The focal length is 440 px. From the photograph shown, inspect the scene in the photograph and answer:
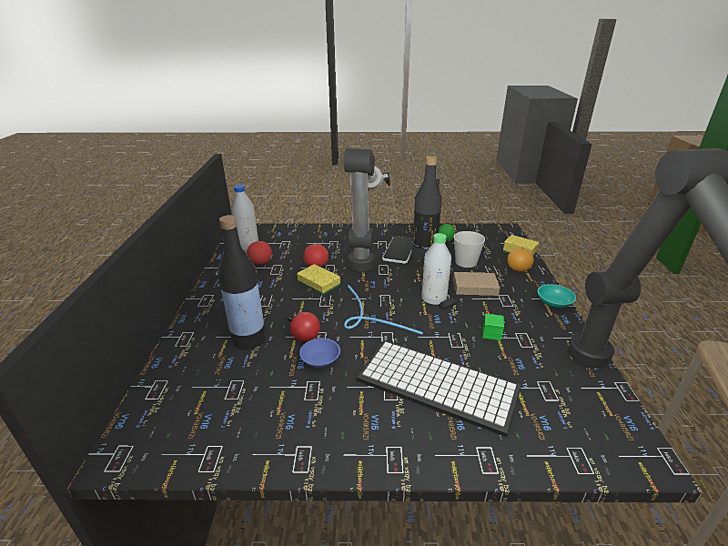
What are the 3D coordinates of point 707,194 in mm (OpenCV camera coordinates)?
(491, -112, 628)

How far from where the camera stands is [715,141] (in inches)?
89.05

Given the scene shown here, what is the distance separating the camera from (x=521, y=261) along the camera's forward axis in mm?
1219

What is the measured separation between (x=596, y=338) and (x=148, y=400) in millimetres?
903

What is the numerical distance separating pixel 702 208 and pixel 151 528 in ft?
3.962

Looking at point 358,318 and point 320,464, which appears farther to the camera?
point 358,318

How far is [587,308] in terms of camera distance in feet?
7.518

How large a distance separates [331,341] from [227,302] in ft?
0.772

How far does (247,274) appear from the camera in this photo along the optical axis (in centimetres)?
89.3

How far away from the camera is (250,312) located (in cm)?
93.5

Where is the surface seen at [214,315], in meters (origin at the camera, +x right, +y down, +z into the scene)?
(-0.370, 0.105, 1.088)

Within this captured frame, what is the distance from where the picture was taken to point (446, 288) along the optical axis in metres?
1.112

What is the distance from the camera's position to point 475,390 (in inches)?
33.42

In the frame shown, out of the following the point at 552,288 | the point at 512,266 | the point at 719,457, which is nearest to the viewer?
the point at 552,288

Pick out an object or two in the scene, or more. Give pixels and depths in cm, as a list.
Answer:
- bottle (426, 211): 123.1 cm
- sponge (520, 243): 132.4 cm
- box (476, 283): 115.9 cm
- bowl (556, 296): 114.4 cm

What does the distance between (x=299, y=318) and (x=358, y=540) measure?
77.7cm

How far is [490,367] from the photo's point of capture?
928 millimetres

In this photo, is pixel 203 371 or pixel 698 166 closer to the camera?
pixel 698 166
